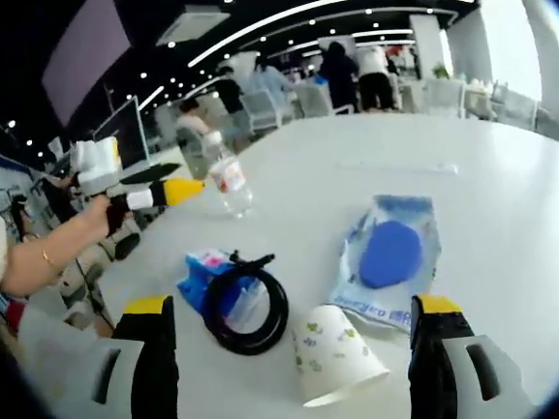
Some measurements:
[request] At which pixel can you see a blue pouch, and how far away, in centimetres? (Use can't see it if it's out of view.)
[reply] <390, 258>, 22 cm
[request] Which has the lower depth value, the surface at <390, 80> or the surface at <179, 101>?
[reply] Looks like the surface at <390, 80>.
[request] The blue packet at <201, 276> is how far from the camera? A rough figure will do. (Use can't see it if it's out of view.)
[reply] About 28 cm.
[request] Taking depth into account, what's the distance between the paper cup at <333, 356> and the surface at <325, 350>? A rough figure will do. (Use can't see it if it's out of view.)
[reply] roughly 1 cm
